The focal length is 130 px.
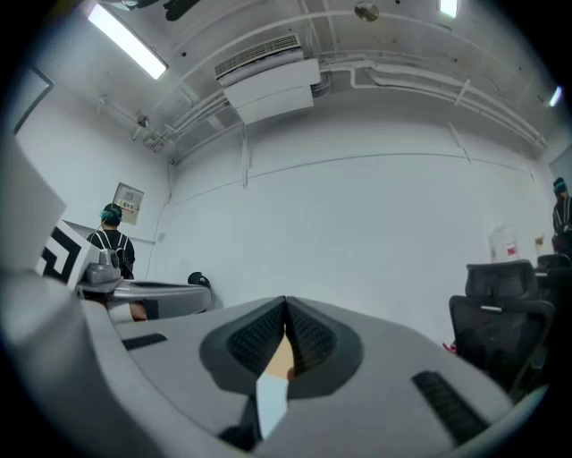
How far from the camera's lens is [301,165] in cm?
122.8

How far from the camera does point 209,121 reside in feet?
4.614

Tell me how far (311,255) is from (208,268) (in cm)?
104.4

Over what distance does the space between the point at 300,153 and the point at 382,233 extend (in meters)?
1.065

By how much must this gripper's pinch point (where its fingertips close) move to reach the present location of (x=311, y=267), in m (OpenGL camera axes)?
(0.185, -0.247, -0.883)

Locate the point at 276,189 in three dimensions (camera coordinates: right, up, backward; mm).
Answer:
(-108, 370, -1238)

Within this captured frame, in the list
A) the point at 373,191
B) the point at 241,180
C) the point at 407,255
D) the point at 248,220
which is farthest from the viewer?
the point at 241,180

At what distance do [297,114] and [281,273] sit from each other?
1.891 m

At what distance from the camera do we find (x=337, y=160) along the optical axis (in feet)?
3.740

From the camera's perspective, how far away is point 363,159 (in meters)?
1.072

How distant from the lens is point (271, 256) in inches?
43.12

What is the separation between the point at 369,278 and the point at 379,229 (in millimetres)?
375

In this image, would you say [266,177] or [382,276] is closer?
[382,276]

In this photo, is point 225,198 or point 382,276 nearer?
point 382,276

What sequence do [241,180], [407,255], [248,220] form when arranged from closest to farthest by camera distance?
[407,255], [248,220], [241,180]

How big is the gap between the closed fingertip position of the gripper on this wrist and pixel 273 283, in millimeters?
1015

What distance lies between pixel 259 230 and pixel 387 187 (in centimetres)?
116.9

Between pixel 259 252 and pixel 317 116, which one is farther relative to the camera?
pixel 317 116

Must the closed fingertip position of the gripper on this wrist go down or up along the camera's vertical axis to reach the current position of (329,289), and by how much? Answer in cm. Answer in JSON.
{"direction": "down", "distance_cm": 39.5}

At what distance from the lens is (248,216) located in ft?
4.104

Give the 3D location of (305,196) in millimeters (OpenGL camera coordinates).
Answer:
(149, 277, -1142)

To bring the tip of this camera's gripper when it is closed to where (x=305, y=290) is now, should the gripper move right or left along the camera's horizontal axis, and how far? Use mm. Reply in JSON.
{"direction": "right", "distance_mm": 137}

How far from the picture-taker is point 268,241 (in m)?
1.131

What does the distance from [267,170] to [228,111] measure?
120.3cm

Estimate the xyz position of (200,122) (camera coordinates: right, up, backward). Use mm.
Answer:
(-1181, 1425, -1352)

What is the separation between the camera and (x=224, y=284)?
3.769 ft

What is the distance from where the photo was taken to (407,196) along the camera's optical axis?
89.1 centimetres
